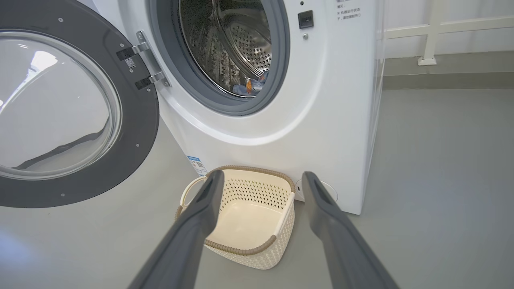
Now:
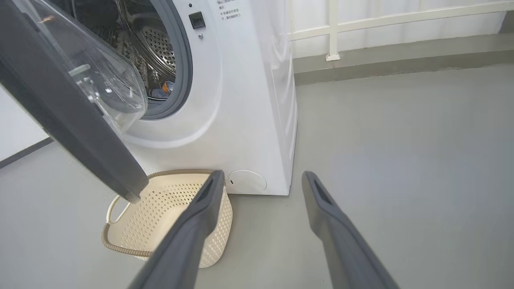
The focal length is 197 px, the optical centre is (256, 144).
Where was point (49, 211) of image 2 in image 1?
[131, 180]
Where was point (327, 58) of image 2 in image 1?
[419, 62]
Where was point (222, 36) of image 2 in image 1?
[332, 37]
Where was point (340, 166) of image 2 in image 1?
[429, 192]
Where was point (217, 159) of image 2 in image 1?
[291, 163]
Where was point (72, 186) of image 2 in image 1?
[150, 161]
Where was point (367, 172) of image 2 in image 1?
[464, 207]
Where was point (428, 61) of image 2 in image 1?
out of view
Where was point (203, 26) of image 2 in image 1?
[311, 26]
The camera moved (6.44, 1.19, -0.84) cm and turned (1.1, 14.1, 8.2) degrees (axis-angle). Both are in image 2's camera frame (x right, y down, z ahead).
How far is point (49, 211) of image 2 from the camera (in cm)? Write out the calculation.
Match in image 1: (131, 180)
Lens distortion: too large to triangulate
Estimated depth ≈ 73.2 cm
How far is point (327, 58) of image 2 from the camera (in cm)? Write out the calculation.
Match in image 1: (419, 62)
Lens distortion: too large to triangulate
Estimated depth ≈ 94.3 cm
